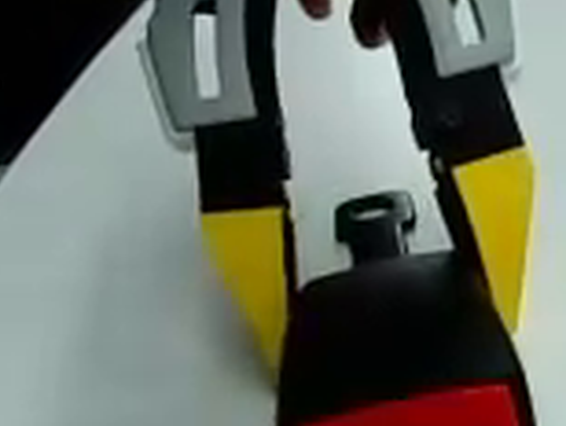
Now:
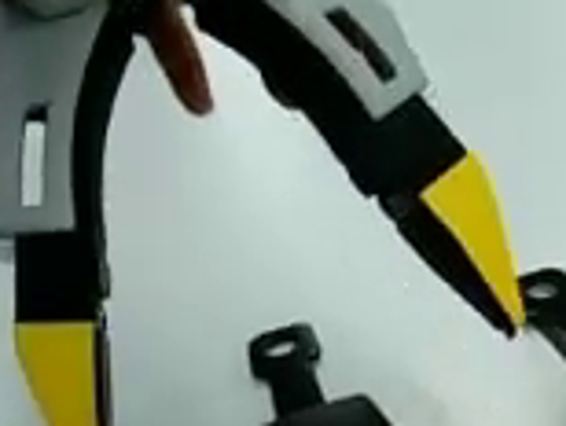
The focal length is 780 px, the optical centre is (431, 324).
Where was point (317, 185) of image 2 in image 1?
hidden
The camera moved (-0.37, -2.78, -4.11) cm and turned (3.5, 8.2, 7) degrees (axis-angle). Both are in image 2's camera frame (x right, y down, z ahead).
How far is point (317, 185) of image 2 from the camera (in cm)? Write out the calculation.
Match in image 1: hidden, so can't triangulate
Estimated depth ≈ 46.3 cm
